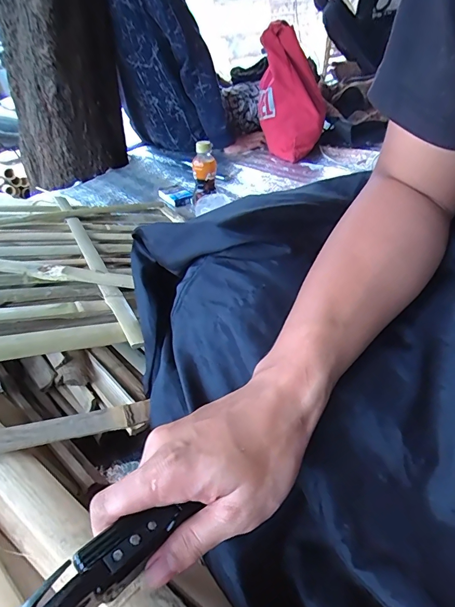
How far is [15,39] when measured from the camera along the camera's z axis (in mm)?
899

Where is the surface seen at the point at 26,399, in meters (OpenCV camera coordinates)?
(-0.229, 0.109, 0.436)

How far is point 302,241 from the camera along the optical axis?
13.89 inches

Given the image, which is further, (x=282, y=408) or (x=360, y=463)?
(x=360, y=463)

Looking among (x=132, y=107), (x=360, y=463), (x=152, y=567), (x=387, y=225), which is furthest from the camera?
(x=132, y=107)

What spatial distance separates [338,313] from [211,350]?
4.74 inches

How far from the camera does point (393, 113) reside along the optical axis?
298 millimetres

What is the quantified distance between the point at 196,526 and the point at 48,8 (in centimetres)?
110.8

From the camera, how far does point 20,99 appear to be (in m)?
1.002

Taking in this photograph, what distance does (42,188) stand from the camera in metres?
1.086

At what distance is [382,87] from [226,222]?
6.31 inches

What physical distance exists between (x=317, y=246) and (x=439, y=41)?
0.166 m

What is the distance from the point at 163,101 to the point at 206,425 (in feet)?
3.747

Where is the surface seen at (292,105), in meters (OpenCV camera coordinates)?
(0.184, -0.558, 1.082)

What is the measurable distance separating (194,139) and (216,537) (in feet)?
4.055

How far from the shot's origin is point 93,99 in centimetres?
103.9

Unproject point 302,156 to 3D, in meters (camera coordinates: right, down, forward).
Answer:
(0.223, -0.440, 1.148)

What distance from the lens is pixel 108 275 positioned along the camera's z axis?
494 mm

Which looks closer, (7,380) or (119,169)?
(7,380)

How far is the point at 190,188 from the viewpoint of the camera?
0.961 metres

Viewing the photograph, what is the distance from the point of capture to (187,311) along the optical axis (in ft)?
1.190

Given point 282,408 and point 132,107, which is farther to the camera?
point 132,107

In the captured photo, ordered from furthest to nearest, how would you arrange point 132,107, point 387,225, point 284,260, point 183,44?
point 132,107
point 183,44
point 284,260
point 387,225
